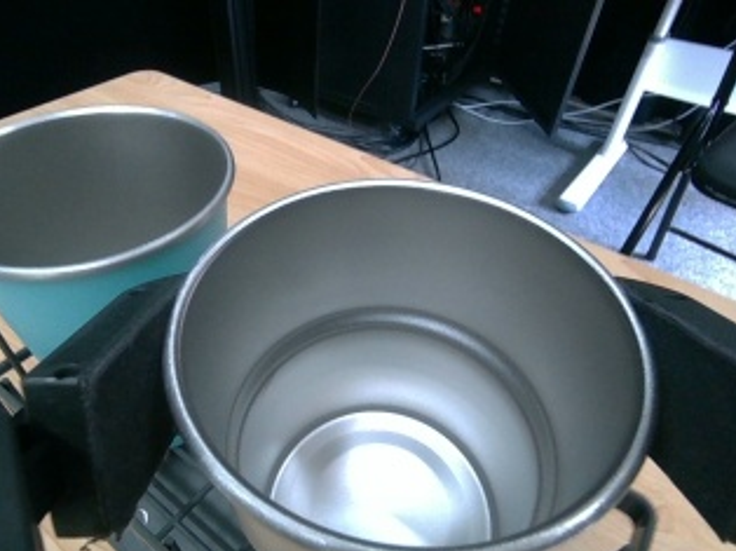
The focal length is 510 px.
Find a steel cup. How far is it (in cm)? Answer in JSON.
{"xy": [411, 376], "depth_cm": 12.6}
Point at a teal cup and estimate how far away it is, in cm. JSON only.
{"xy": [76, 240], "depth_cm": 18.9}
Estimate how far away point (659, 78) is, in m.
1.444
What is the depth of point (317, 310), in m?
0.114
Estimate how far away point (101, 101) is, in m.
0.530
